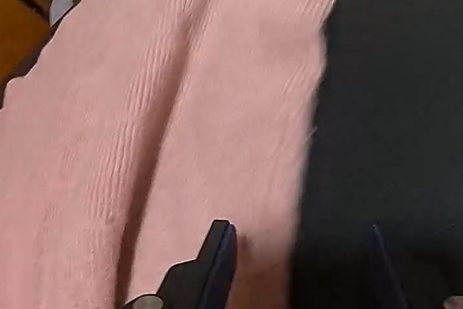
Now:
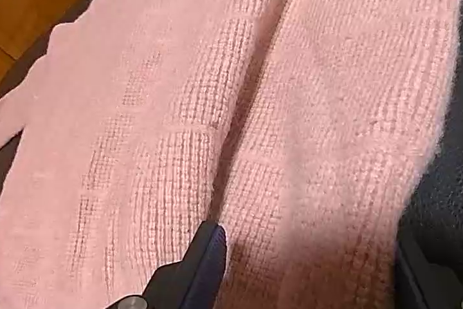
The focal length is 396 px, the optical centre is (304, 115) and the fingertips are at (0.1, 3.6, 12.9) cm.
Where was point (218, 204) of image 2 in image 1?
[127, 278]
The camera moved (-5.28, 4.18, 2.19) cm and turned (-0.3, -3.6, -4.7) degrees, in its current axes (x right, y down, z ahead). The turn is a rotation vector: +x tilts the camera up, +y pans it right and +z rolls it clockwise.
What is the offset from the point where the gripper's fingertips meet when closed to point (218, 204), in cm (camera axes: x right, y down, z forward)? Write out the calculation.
Match in image 1: (127, 278)
Lens distortion: too large to triangulate
Depth ≈ 17.4 cm
Right of the camera ≈ -3.9 cm
Down from the camera ≈ 4.0 cm
Offset = (right, down, depth) − fingertips = (-3.9, 4.0, 17.4) − (0.1, 3.6, 12.9) = (-4.0, 0.4, 4.5) cm
Between the fingers? no
